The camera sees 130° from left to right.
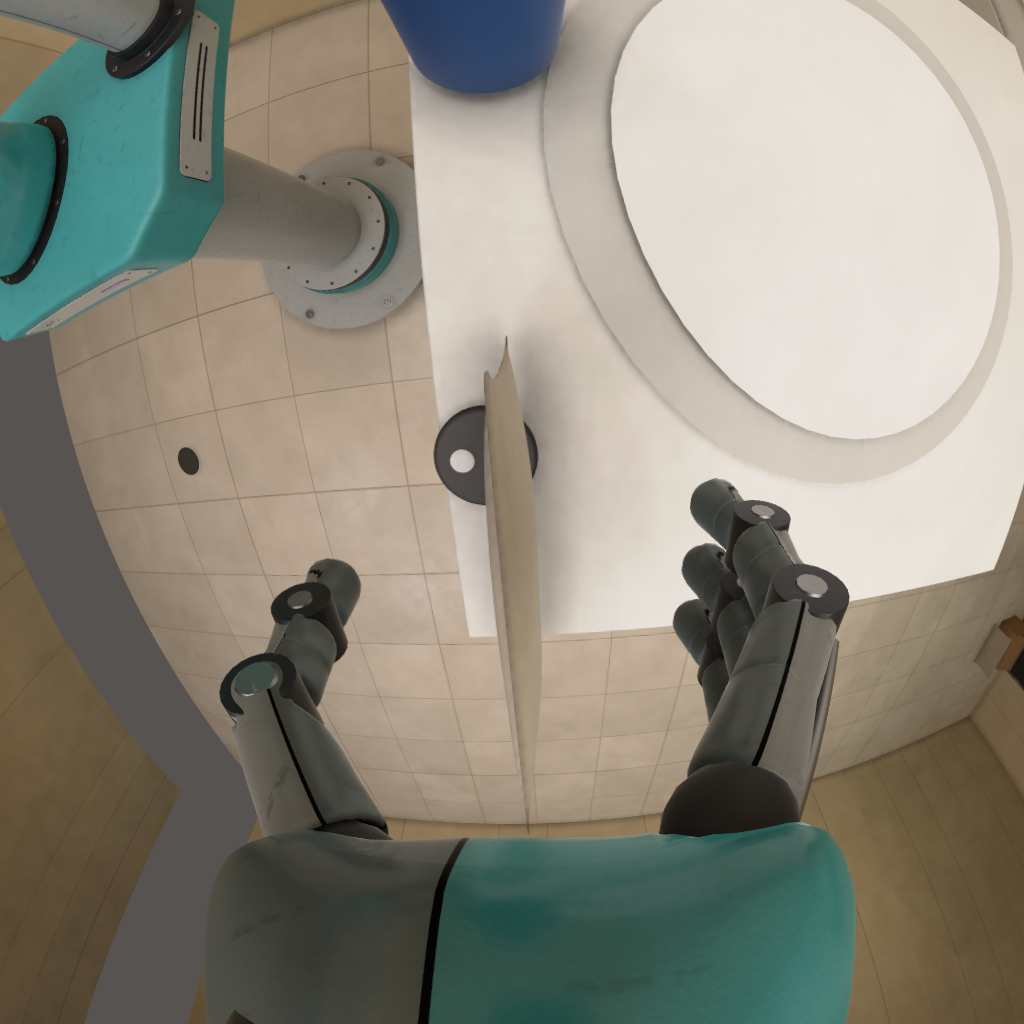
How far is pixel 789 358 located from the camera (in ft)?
0.821

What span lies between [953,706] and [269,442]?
13.886ft

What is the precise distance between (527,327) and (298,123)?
1.214m

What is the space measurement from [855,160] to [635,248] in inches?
7.62

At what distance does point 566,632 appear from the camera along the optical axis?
367 millimetres

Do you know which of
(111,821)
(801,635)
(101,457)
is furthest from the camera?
(111,821)

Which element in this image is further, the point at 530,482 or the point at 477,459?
the point at 477,459

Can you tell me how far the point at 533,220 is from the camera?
23.2 centimetres

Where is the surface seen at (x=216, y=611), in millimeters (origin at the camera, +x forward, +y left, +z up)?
(1517, 1190, -401)

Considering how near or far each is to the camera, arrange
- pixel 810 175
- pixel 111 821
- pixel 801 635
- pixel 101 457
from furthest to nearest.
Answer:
1. pixel 111 821
2. pixel 101 457
3. pixel 810 175
4. pixel 801 635

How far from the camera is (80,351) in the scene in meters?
1.040

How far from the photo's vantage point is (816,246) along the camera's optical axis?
8.42 inches

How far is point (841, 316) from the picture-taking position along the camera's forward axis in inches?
9.17

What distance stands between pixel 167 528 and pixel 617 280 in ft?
5.799

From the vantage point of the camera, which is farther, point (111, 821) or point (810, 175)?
point (111, 821)

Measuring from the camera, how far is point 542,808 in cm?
207.0

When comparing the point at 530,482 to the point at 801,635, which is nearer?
the point at 801,635

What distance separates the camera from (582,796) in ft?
6.575

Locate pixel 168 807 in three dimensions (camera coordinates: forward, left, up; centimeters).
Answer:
(228.5, 272.5, -234.4)

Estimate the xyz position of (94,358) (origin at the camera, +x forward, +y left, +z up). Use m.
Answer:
(1.057, 1.499, 0.551)

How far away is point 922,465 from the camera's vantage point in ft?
0.942

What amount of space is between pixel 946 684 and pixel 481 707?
113.39 inches

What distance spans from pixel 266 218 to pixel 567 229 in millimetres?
531
